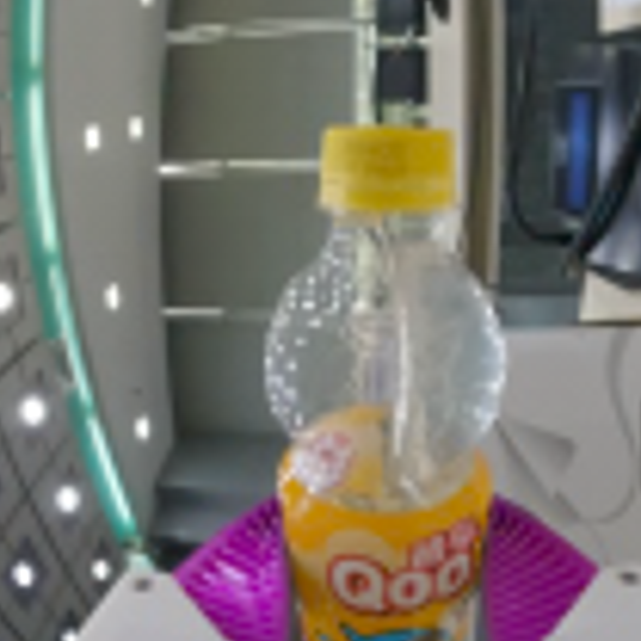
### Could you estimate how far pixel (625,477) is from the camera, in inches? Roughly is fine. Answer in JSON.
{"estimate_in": 11}

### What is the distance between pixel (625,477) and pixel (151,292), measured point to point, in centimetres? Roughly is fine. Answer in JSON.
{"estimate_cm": 493}

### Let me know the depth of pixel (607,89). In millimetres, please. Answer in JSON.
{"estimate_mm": 349}

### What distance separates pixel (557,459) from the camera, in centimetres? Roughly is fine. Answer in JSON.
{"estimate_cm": 28}

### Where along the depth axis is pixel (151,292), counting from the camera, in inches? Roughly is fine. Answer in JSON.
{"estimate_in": 191}

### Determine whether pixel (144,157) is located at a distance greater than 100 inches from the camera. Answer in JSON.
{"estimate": true}

